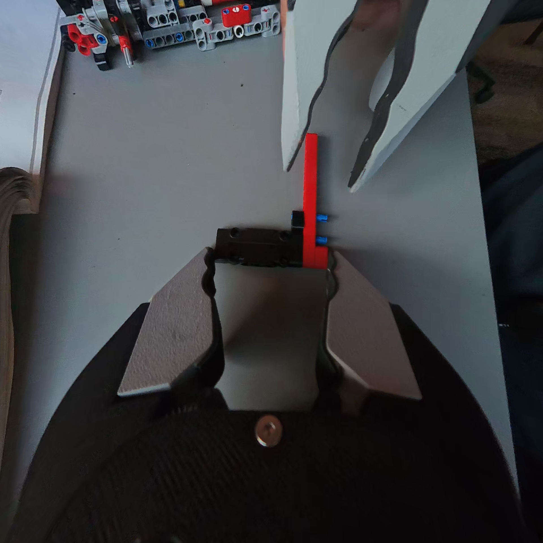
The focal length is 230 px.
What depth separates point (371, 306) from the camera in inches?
3.49

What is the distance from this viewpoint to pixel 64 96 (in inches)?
7.04

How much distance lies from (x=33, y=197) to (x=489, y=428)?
249 millimetres

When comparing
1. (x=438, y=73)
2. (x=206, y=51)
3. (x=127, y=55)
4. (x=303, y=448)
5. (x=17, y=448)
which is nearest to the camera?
(x=303, y=448)

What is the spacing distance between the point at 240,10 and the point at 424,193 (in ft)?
0.659

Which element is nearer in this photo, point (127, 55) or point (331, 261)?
point (331, 261)

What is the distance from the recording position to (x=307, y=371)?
137 millimetres

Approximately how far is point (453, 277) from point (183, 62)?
26.7cm

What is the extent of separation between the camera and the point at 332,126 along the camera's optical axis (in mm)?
178

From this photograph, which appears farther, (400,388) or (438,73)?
(438,73)

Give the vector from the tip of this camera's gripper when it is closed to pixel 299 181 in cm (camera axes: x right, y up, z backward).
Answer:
(2.1, 5.1, -1.4)

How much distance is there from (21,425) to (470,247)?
0.971 feet

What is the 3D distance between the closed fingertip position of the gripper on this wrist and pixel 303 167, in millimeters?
69

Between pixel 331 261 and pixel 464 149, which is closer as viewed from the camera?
pixel 331 261

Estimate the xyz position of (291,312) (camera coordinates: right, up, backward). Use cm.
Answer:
(1.3, -2.6, -14.5)

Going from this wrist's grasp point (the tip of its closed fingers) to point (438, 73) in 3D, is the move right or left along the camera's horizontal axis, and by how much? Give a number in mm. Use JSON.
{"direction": "right", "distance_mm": 75}

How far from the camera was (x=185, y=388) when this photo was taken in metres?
0.065

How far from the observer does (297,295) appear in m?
0.147

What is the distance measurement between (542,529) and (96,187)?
443 millimetres

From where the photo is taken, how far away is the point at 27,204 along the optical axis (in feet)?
0.493

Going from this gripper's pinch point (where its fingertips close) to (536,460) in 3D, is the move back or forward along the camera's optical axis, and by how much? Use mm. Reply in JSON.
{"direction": "forward", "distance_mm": 32}

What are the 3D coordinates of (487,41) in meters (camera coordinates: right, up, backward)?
(1.063, 1.132, -1.122)

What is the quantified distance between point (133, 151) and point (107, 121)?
35 mm

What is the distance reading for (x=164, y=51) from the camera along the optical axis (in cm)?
19.1

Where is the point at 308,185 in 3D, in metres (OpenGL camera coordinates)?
(0.025, 0.060, -0.157)

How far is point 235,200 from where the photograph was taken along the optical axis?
0.162 m

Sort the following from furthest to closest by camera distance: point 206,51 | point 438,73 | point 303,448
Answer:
point 206,51 → point 438,73 → point 303,448
